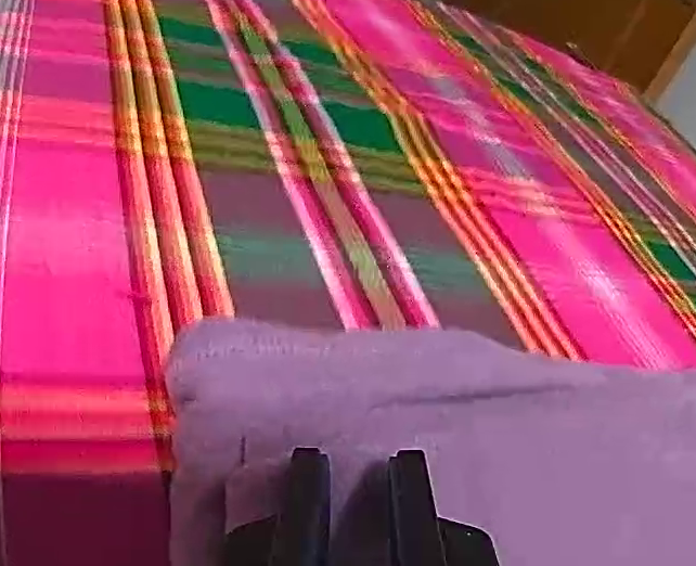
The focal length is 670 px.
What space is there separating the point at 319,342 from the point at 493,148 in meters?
0.26

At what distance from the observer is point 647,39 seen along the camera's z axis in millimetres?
1100

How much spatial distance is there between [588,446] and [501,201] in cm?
18.5

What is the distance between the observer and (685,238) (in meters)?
0.42

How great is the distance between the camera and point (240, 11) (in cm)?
39.1

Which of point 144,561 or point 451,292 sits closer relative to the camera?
point 144,561

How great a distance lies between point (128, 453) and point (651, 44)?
121.6 cm

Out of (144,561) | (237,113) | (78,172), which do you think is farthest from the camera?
(237,113)

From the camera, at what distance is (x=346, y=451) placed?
5.42 inches

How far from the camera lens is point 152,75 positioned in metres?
0.29

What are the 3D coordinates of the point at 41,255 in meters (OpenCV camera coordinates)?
(-0.091, -0.008, 0.184)

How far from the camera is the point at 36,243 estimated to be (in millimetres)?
186

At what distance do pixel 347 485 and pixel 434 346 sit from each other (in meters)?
0.06

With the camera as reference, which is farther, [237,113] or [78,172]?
[237,113]

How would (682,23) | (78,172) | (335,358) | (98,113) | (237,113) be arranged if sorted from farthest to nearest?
(682,23) → (237,113) → (98,113) → (78,172) → (335,358)

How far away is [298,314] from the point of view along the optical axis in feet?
0.69

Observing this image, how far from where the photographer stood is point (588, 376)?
195 mm

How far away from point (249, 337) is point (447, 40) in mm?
436

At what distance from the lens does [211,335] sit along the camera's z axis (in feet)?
0.52

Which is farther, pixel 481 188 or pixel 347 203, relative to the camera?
pixel 481 188

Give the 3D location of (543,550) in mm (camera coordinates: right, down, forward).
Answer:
(45, 61, 140)

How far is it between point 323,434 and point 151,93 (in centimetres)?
19.4

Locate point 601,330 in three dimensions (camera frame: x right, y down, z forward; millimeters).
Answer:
(112, 21, 281)
